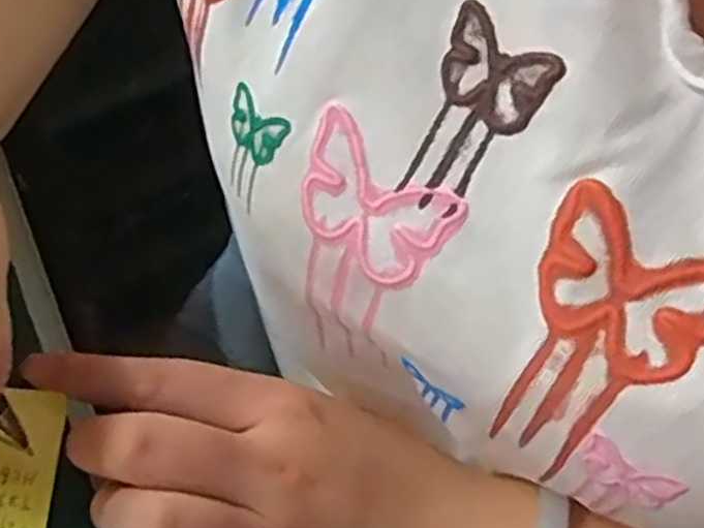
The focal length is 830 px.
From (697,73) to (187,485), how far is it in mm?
157

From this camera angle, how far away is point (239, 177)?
0.233m

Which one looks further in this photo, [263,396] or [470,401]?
[263,396]

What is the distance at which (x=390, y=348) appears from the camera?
229 mm

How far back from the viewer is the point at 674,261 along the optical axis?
17.5 centimetres

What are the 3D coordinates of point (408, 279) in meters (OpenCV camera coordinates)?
(0.014, 0.004, 0.207)

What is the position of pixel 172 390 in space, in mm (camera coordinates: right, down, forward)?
(-55, 39, 249)

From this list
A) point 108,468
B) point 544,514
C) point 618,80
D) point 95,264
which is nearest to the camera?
point 618,80

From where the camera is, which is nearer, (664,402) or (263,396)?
(664,402)

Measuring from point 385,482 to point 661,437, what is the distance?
9.8 centimetres

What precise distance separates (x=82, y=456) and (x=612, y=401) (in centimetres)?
14.4

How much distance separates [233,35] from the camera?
221 millimetres

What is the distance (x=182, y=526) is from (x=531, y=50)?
146 mm

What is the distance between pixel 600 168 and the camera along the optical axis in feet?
0.577

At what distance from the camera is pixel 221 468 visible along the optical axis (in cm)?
22.9

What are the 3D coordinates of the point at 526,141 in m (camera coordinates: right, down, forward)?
(0.037, -0.027, 0.184)

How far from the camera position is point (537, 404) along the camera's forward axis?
19.7 cm

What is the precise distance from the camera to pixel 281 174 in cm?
21.9

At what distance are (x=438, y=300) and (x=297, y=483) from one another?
0.075 metres

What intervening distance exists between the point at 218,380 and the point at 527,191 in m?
0.117

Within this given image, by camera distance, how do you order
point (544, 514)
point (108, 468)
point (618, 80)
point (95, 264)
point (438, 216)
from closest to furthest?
1. point (618, 80)
2. point (438, 216)
3. point (108, 468)
4. point (544, 514)
5. point (95, 264)

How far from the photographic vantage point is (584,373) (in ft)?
0.611

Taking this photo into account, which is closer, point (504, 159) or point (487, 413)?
point (504, 159)
